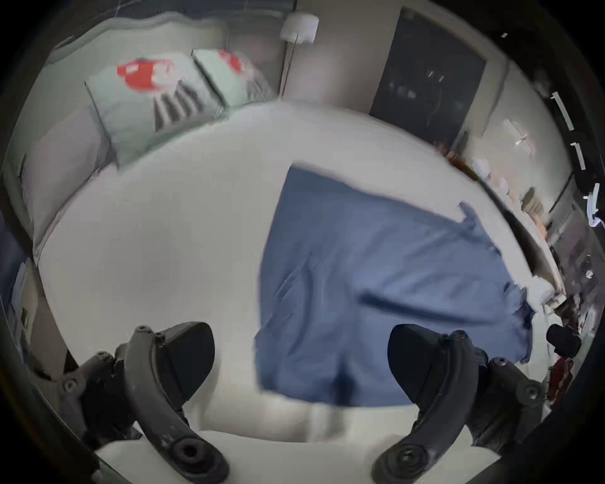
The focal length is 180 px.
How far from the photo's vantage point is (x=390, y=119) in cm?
203.6

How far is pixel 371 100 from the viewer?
6.233 feet

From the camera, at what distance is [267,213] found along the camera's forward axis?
236 mm

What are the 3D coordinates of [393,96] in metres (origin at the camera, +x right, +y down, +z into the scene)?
(1.269, -2.047, 1.757)

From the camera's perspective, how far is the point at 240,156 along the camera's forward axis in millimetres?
328

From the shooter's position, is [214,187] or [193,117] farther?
[193,117]

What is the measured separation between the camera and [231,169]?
0.292 metres

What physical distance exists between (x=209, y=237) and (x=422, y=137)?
3.128 meters

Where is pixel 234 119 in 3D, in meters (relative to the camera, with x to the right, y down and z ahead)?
(-0.240, -0.427, 0.503)

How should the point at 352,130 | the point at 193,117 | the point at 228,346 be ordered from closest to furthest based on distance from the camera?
the point at 228,346, the point at 193,117, the point at 352,130

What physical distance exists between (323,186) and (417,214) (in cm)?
17.8

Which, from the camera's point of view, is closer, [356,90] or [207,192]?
[207,192]

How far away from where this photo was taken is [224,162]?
0.304 meters

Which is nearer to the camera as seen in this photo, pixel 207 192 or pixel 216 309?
pixel 216 309

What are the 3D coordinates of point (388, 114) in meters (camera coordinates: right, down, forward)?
(1.243, -1.856, 1.983)

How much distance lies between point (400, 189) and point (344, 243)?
26.2cm

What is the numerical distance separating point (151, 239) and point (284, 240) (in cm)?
17.4

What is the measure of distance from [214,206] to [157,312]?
0.514ft

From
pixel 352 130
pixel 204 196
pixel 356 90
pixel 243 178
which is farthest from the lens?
pixel 356 90

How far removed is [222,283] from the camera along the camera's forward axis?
0.165m

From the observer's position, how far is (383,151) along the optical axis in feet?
1.784

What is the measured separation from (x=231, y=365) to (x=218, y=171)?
0.292 meters

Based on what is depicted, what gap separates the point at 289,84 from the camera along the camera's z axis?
1936mm
